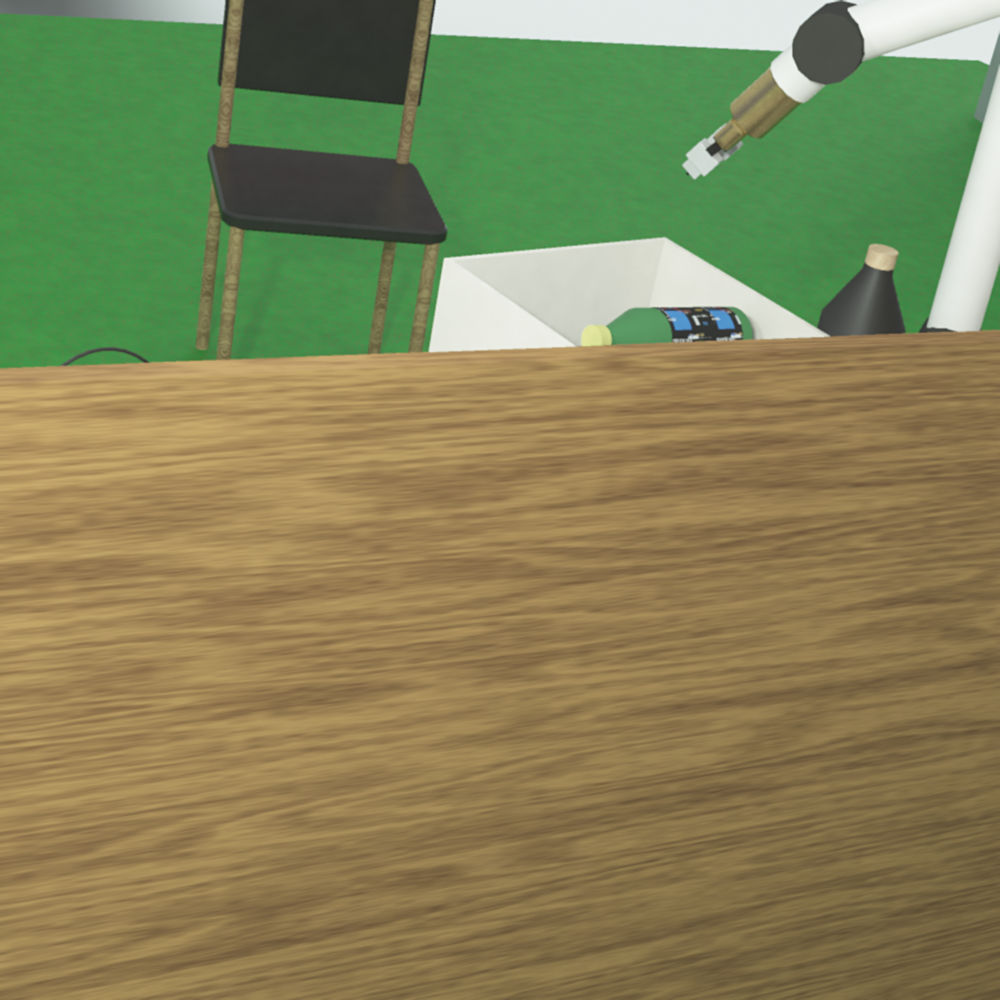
Operator: I need to know which of the surface at (648, 259) and the surface at (888, 65) is farther from the camera.
Robot: The surface at (888, 65) is the more distant one.
Operator: Need to know if the surface at (825, 873) is further from the camera than the surface at (678, 274).
Robot: No.
Operator: How far does the surface at (933, 31) lie from the point of view of this shot?
Robot: 2.02 m or so.
Operator: I want the one farther from the camera, the surface at (27, 970) or the surface at (820, 54).
Robot: That's the surface at (820, 54).
